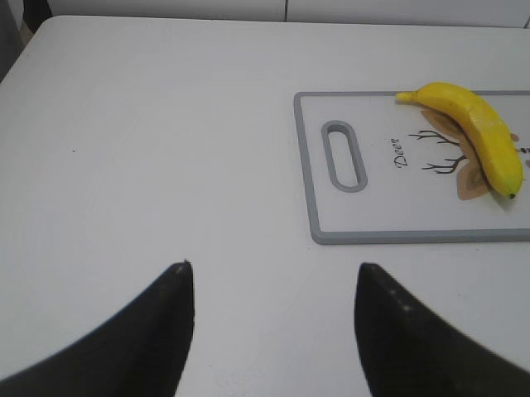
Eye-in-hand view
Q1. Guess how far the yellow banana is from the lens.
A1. 17.5 inches

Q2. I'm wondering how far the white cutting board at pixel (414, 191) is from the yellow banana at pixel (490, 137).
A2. 4.1 inches

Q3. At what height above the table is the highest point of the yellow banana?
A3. 1.5 inches

